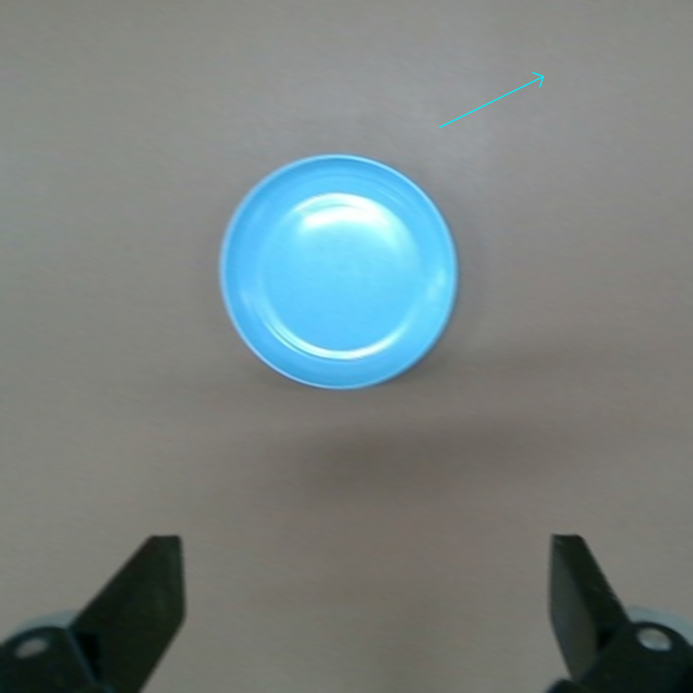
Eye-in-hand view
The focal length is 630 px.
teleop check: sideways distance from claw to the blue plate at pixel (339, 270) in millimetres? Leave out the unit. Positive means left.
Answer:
50
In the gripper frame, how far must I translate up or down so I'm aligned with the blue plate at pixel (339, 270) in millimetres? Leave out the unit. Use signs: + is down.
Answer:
-66
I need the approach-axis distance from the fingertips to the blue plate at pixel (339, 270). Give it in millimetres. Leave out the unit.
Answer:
386
